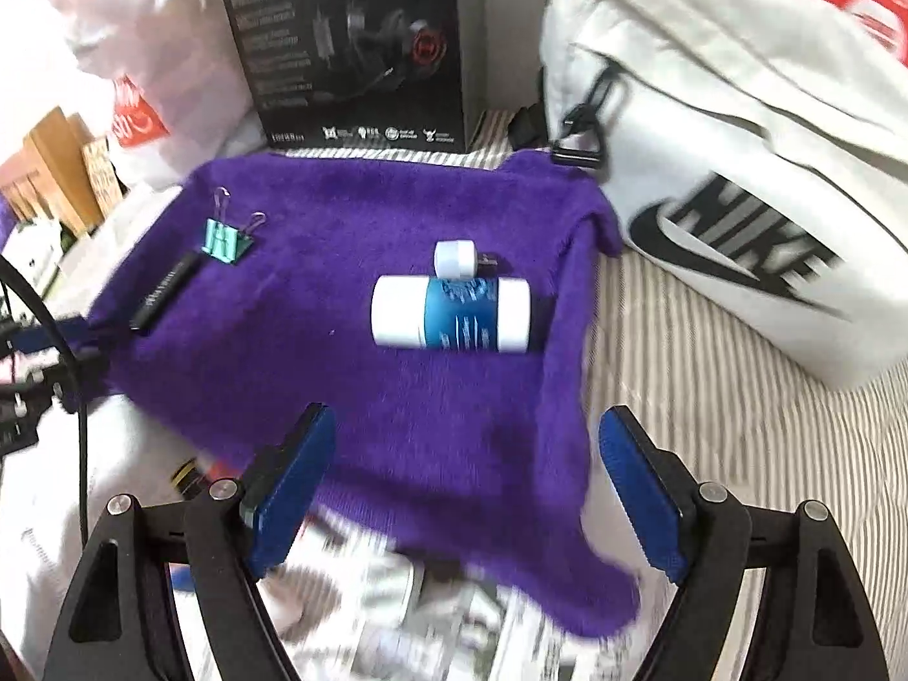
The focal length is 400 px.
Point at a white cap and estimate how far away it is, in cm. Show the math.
Position in the image: (454, 256)
Edge pixels: (434, 259), (477, 259)
Apparent size = 477 − 434 = 43 px
Real size ≈ 2.5 cm
Depth = focal length × real size / apparent size = 400 × 2.5 / 43 = 23.3 cm
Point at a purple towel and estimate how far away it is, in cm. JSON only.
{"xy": [461, 457], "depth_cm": 17.5}
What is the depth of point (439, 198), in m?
0.26
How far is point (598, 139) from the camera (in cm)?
19.6
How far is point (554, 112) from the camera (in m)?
0.23
